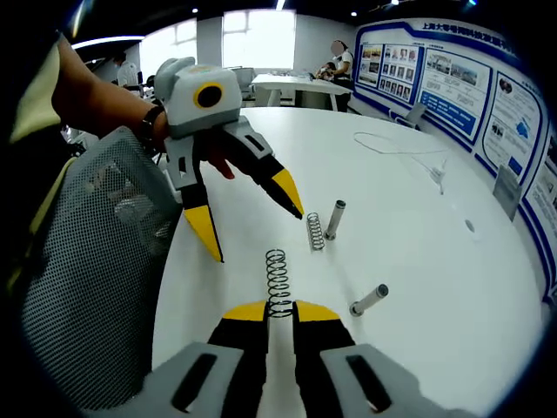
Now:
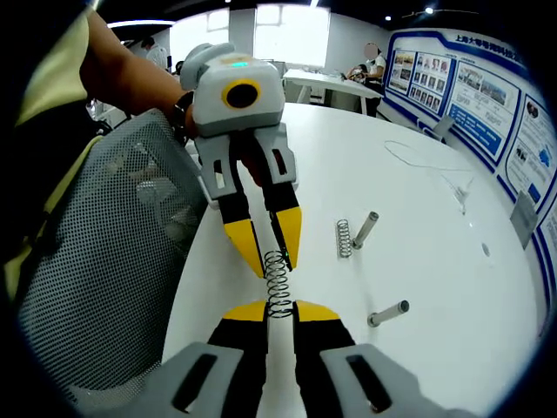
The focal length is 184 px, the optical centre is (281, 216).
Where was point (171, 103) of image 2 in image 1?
[138, 119]
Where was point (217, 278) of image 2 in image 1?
[193, 283]
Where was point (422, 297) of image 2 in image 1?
[406, 280]
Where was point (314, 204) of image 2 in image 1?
hidden
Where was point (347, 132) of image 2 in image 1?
[315, 129]
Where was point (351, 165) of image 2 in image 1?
[319, 160]
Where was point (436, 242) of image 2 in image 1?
[415, 224]
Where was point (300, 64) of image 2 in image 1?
[268, 68]
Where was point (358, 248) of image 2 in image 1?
[331, 239]
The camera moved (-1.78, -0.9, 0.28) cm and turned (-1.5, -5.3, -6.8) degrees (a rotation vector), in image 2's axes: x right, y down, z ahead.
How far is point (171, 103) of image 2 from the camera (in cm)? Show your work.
Match in image 1: (138, 119)
Lens distortion: too large to triangulate
Depth ≈ 18.4 cm
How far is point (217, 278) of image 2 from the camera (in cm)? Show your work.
Match in image 1: (193, 283)
Lens distortion: too large to triangulate
Depth ≈ 18.7 cm
